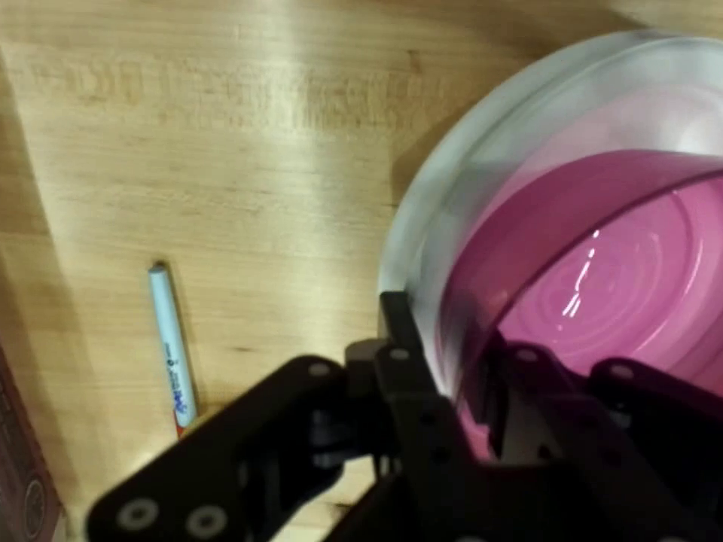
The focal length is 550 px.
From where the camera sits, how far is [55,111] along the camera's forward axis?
8.17 inches

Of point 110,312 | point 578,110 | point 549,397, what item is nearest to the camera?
point 549,397

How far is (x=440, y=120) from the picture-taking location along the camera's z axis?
0.209m

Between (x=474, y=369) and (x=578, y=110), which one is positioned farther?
(x=578, y=110)

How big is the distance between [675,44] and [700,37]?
0.023m

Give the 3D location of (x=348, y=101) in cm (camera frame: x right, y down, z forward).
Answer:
(-0.5, -6.3, 20.6)

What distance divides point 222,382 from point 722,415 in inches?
8.59

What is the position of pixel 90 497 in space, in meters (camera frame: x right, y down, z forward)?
(-0.161, 0.135, 0.321)

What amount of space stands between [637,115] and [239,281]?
0.165m

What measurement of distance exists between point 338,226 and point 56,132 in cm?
11.8

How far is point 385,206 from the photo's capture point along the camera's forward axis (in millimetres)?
227

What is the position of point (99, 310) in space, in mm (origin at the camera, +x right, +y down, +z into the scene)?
(-123, 19, 254)

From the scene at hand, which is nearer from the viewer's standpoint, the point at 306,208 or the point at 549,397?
the point at 549,397

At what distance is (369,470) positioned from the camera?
0.995 feet

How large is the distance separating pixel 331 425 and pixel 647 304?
0.142 m

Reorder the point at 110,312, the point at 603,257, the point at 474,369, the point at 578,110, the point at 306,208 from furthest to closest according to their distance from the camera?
1. the point at 110,312
2. the point at 306,208
3. the point at 603,257
4. the point at 578,110
5. the point at 474,369

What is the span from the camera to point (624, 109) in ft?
0.572

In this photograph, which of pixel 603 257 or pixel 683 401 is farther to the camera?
pixel 603 257

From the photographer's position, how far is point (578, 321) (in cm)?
20.8

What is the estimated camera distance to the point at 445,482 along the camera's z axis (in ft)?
0.264

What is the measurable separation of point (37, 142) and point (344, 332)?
0.152 meters

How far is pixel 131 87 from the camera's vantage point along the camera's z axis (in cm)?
20.3

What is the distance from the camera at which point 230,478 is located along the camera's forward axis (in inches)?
3.41
